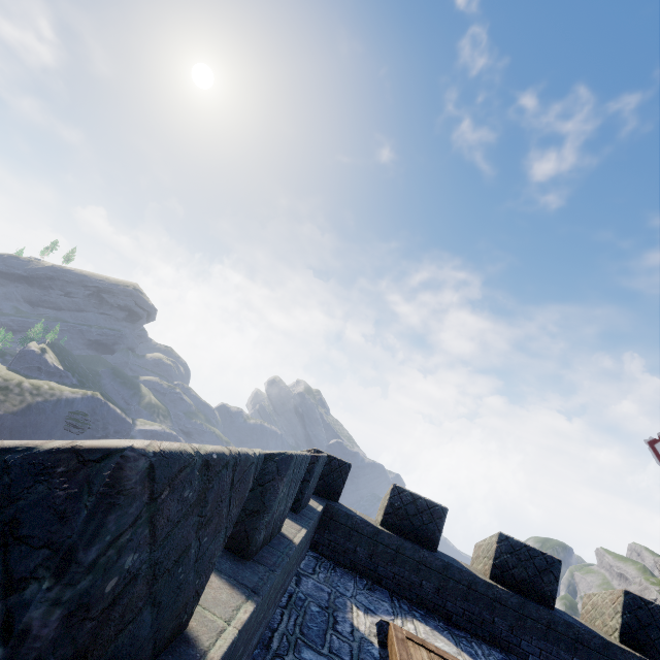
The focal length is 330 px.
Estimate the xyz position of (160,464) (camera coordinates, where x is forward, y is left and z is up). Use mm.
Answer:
(1006, 517, -410)

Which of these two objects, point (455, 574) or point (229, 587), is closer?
point (229, 587)

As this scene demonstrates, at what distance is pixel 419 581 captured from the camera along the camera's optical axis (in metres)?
7.00

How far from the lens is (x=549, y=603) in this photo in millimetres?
6910

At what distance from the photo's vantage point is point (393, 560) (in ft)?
23.5

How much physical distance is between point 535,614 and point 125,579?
350 inches

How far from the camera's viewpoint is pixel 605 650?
20.9 feet

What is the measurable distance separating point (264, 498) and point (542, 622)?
24.1 feet

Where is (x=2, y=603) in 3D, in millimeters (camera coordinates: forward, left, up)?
(786, 780, -652)

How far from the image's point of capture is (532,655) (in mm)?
6438

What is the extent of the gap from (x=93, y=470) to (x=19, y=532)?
0.22 meters

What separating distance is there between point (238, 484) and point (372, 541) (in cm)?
688

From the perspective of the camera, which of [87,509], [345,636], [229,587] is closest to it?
[87,509]

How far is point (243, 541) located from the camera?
299cm

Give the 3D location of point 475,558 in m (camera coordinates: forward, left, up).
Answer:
(8.05, -3.56, -5.57)

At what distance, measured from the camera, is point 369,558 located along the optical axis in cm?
721

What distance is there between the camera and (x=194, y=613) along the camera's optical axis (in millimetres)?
1971

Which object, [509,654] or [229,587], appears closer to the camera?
[229,587]

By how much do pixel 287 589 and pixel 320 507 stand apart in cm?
170

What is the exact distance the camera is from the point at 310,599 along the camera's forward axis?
16.9 feet

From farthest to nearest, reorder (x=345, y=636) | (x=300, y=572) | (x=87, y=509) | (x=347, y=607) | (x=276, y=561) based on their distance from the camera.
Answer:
(x=300, y=572)
(x=347, y=607)
(x=345, y=636)
(x=276, y=561)
(x=87, y=509)

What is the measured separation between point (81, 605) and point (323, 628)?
16.2 feet
